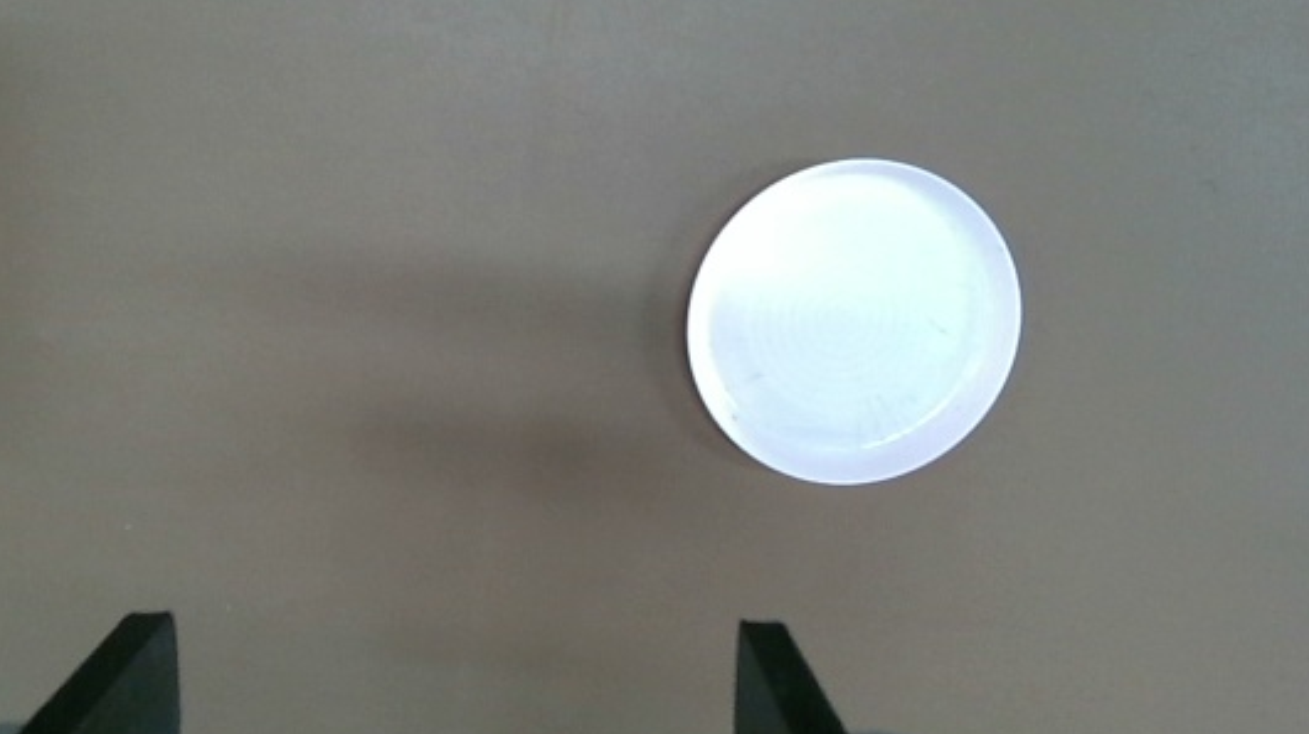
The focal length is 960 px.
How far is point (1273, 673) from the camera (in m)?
0.586
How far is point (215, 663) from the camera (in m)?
0.591
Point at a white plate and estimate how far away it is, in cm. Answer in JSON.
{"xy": [854, 316], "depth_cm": 54.3}
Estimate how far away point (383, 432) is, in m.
0.563
